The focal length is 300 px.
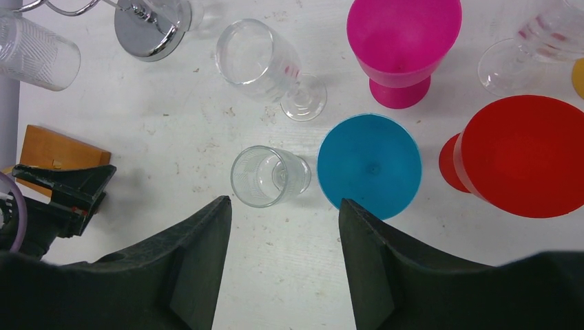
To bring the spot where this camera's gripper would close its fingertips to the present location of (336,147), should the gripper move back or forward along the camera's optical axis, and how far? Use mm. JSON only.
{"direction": "forward", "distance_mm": 97}

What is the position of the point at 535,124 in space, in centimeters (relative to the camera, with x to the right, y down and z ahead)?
(16.6, -2.7, 19.9)

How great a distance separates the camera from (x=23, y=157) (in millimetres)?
594

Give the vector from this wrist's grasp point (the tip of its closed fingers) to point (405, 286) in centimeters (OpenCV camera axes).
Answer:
(2.9, 0.9, -8.3)

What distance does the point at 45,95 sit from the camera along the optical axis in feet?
1.992

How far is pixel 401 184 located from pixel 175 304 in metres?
0.192

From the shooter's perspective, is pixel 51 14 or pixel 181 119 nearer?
pixel 181 119

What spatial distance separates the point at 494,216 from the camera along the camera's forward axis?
346mm

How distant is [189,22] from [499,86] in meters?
0.459

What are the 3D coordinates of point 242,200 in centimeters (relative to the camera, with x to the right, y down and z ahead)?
(-5.1, 3.9, 32.7)

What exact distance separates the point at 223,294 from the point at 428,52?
1.398 ft

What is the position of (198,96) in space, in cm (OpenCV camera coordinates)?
(-14.8, -11.0, 48.4)

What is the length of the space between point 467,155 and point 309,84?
25.9 cm

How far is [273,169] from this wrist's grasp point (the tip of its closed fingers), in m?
0.275

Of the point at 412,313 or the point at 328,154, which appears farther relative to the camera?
the point at 328,154

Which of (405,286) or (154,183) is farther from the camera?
(154,183)

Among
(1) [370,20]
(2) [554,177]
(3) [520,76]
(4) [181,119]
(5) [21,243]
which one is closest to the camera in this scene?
(2) [554,177]

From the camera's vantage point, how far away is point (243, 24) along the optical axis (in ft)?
0.846

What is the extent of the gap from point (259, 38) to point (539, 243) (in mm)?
372

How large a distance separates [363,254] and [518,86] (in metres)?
0.360

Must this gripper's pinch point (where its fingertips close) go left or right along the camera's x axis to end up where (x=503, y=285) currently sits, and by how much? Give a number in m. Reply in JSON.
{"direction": "right", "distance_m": 0.033}

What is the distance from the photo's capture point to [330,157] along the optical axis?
0.809ft

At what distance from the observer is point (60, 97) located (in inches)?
23.30

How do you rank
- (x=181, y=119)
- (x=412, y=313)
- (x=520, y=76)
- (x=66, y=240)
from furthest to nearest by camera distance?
1. (x=66, y=240)
2. (x=181, y=119)
3. (x=520, y=76)
4. (x=412, y=313)

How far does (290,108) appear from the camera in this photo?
0.432m

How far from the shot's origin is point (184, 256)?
81 mm

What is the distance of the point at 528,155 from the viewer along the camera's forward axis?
0.201 m
